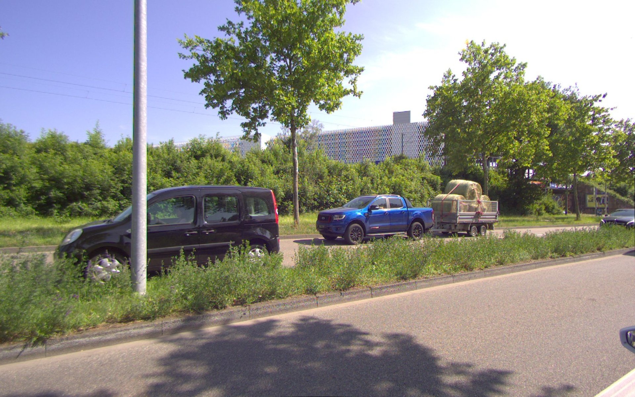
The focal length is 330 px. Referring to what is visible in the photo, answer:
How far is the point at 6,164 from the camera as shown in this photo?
1930 cm

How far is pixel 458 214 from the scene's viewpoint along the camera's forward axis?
51.1 ft

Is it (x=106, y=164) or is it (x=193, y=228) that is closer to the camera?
(x=193, y=228)

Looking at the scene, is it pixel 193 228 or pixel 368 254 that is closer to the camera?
pixel 193 228

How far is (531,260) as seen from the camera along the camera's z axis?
7.78 m

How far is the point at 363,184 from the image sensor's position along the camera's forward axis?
109 feet

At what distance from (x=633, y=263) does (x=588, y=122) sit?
28.0 metres

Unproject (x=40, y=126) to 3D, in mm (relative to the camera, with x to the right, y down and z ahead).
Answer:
(-21363, -5480, 24924)

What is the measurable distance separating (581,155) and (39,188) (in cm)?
4321

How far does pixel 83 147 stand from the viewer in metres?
24.2

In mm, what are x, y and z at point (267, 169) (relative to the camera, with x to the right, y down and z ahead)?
(-4705, -2738, 29199)

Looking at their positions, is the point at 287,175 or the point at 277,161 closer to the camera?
the point at 287,175

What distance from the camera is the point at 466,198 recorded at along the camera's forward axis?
51.1ft

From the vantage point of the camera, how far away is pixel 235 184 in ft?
80.7

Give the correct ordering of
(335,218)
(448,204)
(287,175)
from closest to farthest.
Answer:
(335,218)
(448,204)
(287,175)

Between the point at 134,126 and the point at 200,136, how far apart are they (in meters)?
27.5

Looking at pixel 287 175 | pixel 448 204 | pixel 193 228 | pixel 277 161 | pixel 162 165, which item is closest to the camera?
pixel 193 228

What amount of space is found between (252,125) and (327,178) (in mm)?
16623

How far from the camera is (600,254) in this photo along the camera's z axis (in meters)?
9.57

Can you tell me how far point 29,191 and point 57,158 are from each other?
2.57m

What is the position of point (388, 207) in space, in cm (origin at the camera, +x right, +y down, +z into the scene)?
(268, 25, 1279)

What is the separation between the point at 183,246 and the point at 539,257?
8.31 m

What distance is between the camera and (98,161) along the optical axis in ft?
67.7
